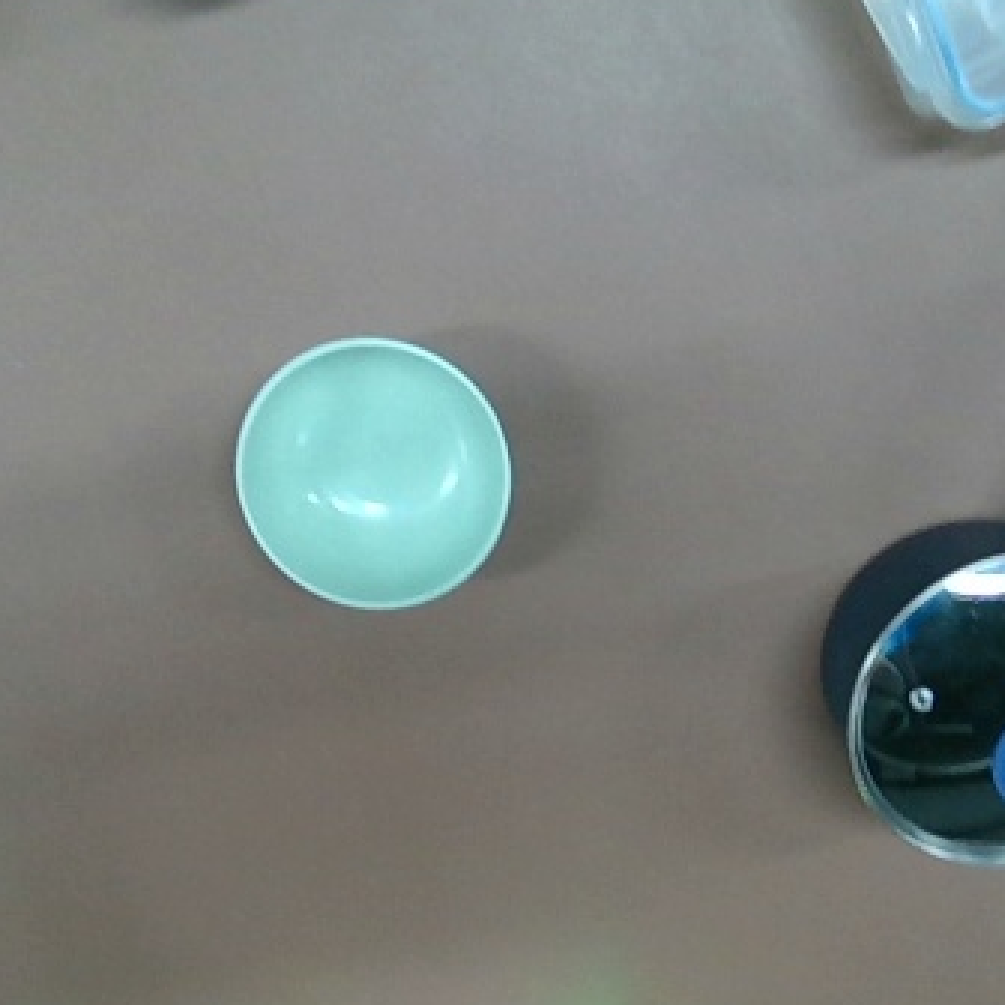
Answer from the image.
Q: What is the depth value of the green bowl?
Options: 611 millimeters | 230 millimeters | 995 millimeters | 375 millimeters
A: 611 millimeters
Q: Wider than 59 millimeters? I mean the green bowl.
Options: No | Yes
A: Yes
